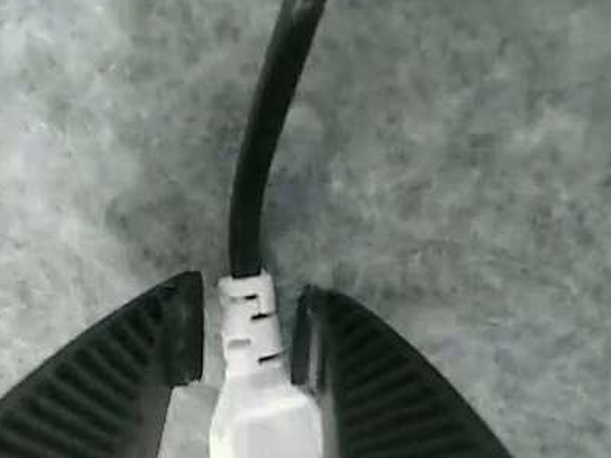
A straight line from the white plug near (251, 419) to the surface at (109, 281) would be 0.034 m long.
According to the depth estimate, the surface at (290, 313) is 0.122 m from the camera.
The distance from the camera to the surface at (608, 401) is 0.123 m.
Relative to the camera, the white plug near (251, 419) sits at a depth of 0.118 m.
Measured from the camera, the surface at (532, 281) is 0.118 m away.
